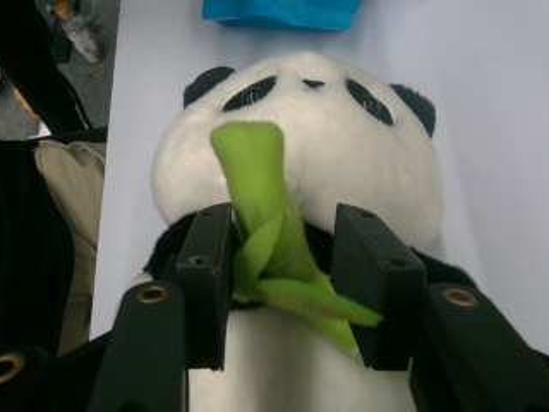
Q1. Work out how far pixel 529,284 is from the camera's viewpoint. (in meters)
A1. 0.224 meters.

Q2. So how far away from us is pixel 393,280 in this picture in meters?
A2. 0.072 meters.

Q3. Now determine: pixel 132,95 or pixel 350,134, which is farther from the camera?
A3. Pixel 132,95.

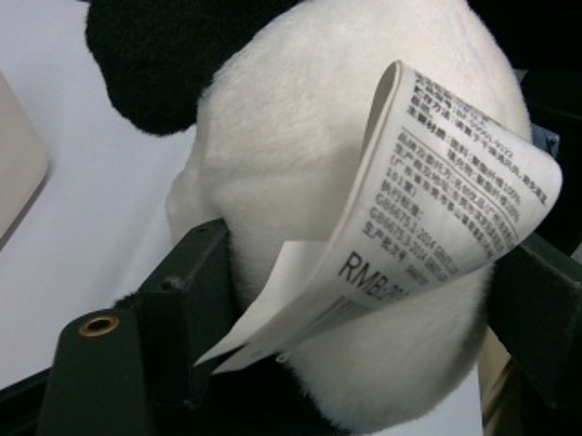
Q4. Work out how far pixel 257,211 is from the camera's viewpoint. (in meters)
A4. 0.092 meters.

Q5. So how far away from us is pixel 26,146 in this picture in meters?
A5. 0.282 meters.

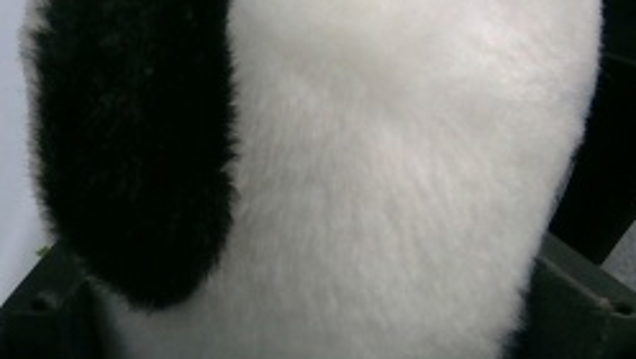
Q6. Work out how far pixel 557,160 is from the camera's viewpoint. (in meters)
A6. 0.073 meters.

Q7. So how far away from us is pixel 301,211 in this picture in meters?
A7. 0.062 meters.

